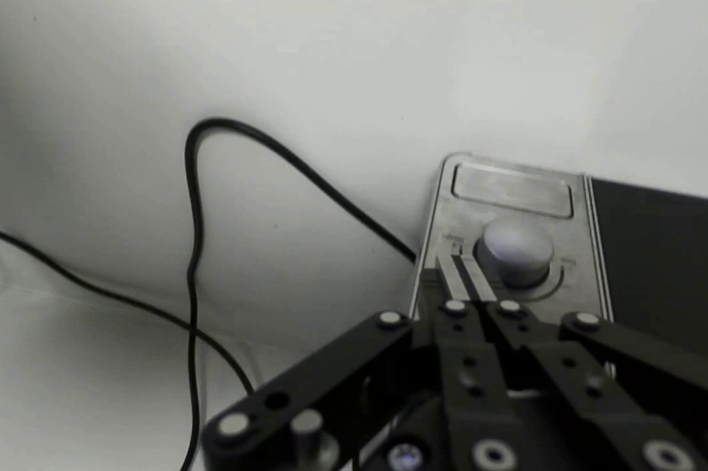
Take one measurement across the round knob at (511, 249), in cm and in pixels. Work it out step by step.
True size ≈ 3.1 cm
Endpoints: (481, 235), (548, 268)
Size in the image = √((548 - 481)² + (268 - 235)²) = 75 px
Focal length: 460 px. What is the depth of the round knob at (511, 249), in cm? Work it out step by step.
Depth = focal length · true size / size in the image = 460 · 3.1 / 75 = 19.0 cm
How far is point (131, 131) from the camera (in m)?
0.328
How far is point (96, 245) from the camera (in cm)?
44.9
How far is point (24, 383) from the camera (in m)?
0.485
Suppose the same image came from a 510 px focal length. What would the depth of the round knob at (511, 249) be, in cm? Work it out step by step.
Depth = focal length · true size / size in the image = 510 · 3.1 / 75 = 21.1 cm
